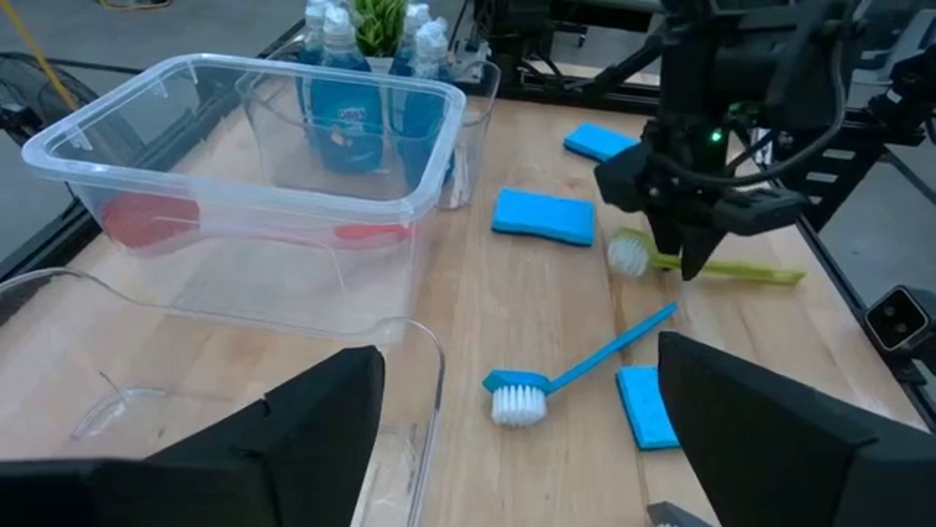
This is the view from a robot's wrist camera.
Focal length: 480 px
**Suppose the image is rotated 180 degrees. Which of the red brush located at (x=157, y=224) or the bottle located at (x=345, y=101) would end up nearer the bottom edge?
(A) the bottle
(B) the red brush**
(A) the bottle

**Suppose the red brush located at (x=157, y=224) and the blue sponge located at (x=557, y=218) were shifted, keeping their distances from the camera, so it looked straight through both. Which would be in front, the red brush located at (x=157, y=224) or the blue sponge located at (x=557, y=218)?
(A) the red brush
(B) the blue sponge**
(A) the red brush

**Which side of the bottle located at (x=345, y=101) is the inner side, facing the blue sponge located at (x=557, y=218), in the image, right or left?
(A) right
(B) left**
(A) right

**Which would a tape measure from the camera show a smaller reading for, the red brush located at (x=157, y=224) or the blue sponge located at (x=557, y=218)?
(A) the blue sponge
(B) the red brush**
(B) the red brush

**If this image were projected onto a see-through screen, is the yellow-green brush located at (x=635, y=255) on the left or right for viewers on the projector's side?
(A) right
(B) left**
(A) right

